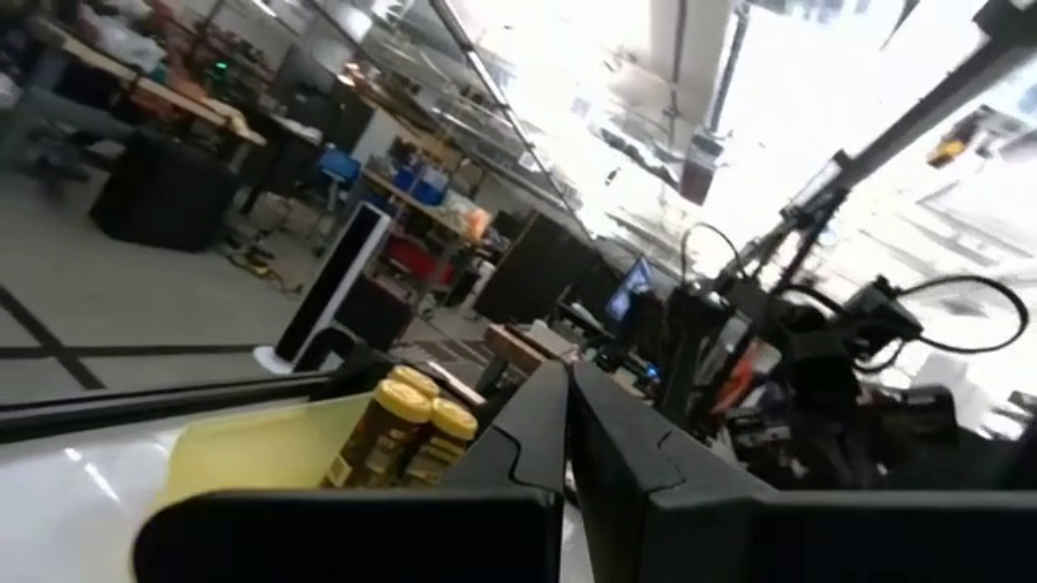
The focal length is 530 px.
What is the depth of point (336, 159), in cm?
469.8
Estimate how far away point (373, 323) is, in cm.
361.6
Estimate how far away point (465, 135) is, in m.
4.929
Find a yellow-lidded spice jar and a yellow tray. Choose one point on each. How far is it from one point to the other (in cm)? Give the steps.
Yellow-lidded spice jar: at (365, 463), depth ≈ 42.9 cm
Yellow tray: at (268, 447), depth ≈ 40.1 cm
Gap in the image plane ≈ 7.0 cm
Depth gap = 42.9 - 40.1 = 2.8 cm
Total distance = sqrt(gap in the image plane^2 + depth gap^2) = sqrt(7.0^2 + 2.8^2) = 7.5 cm
